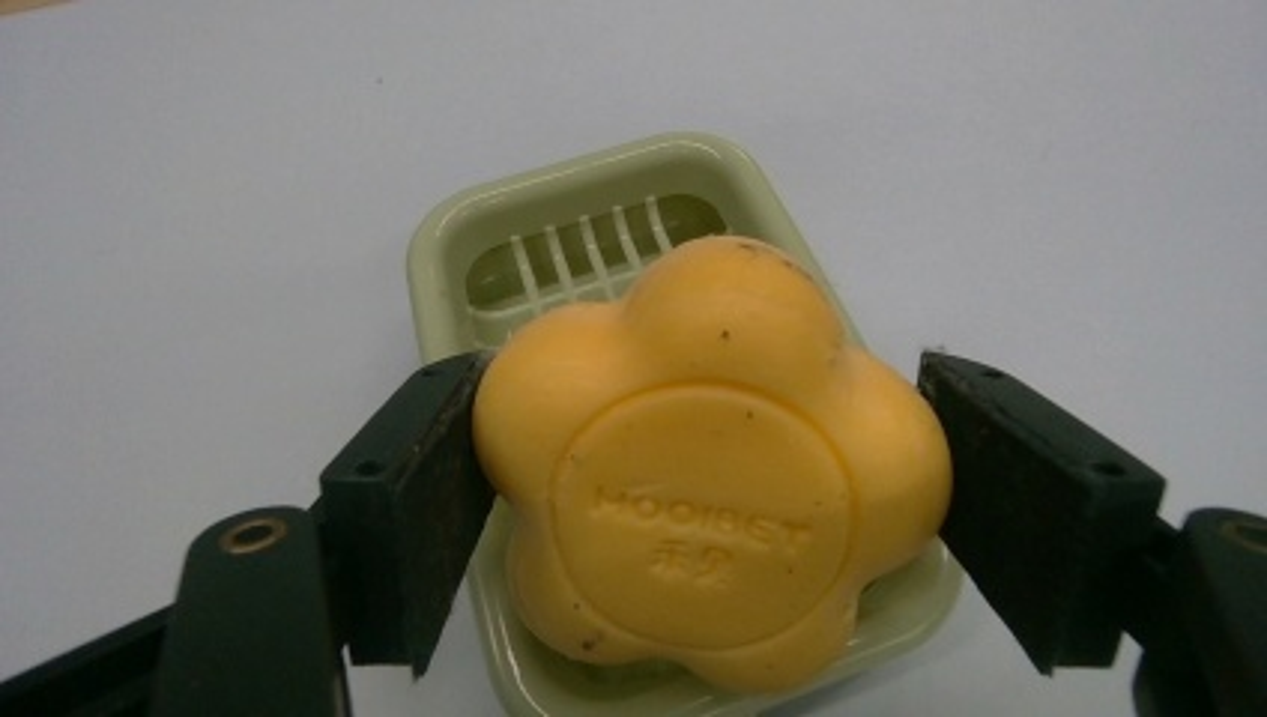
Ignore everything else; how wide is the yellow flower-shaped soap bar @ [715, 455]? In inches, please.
2.1 inches
